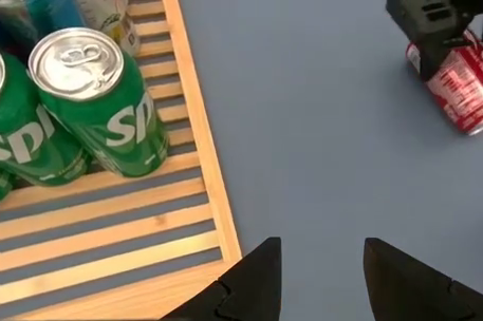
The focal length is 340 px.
> Gripper frame: the green can located at (88, 78)'s up/down offset from the tool axis?
A. 2.0 in down B. 2.0 in up
B
> Gripper frame: the red Coca-Cola can located at (472, 89)'s up/down offset from the tool axis?
A. 1.5 in down B. 1.5 in up
B
> Determine the axial distance between the fingertips and the red Coca-Cola can located at (472, 89).
A. 10.1 in B. 5.0 in C. 20.4 in
A
> The green can located at (88, 78), relative to the gripper: left side or right side?
A. right B. left
B
> How far forward is the green can located at (88, 78), measured from the fingertips along where the gripper points?
A. 9.9 in B. 4.9 in
B
> With respect to the gripper, is the red Coca-Cola can located at (472, 89) located on the left or on the right?
A. right B. left
A
